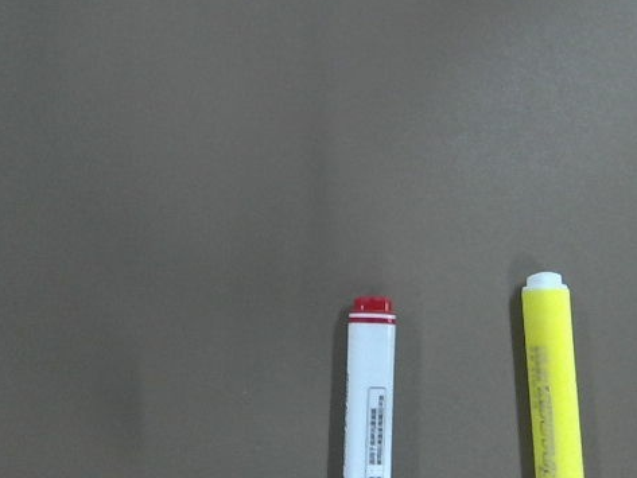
**Straight-line distance, the spot at pixel column 183, row 159 to the spot at pixel column 373, row 7?
A: 0.8 inches B: 1.7 inches C: 3.6 inches**
C

**How far is the spot at pixel column 267, row 179 from the spot at pixel column 179, row 28?
A: 1.2 inches B: 2.5 inches**
B

**Depth to the spot at pixel column 179, row 28, please.
A: 5.7 inches B: 9.0 inches C: 3.6 inches D: 14.2 inches**
B

**The spot at pixel column 373, row 7 or the spot at pixel column 567, row 423, which one's closer?
A: the spot at pixel column 373, row 7 B: the spot at pixel column 567, row 423**
B

